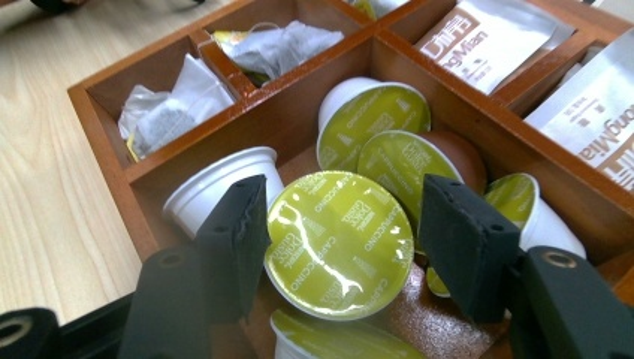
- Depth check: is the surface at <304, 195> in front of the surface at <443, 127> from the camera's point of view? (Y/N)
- Y
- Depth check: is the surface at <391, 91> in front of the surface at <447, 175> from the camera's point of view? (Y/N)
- N
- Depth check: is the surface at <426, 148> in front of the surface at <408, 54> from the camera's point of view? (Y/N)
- Y
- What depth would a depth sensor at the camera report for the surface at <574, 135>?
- 12.2 cm
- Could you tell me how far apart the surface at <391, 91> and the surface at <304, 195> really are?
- 6.1 cm
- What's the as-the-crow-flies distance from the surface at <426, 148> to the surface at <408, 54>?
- 5.2 cm
